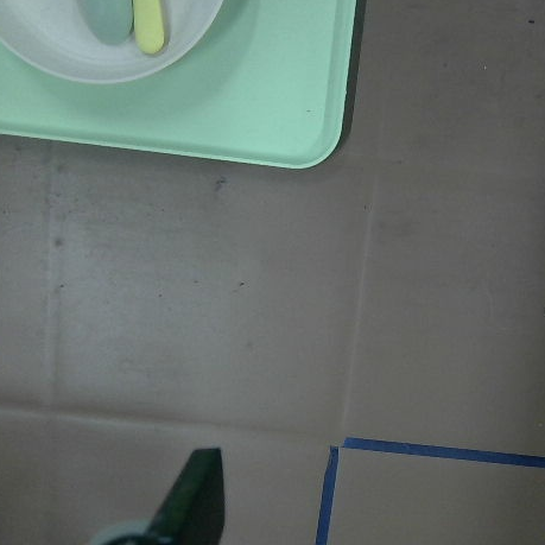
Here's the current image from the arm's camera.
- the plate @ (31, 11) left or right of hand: Left.
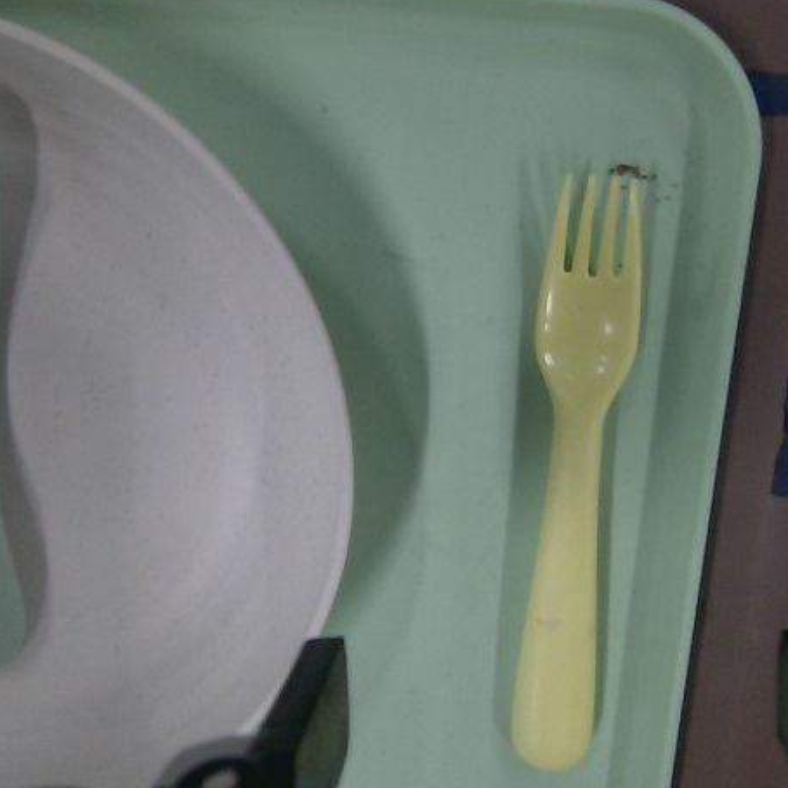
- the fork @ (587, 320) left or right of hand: Right.
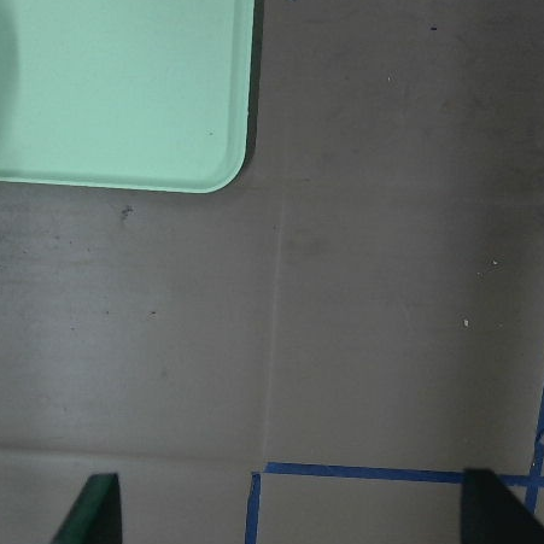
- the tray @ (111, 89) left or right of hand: Left.
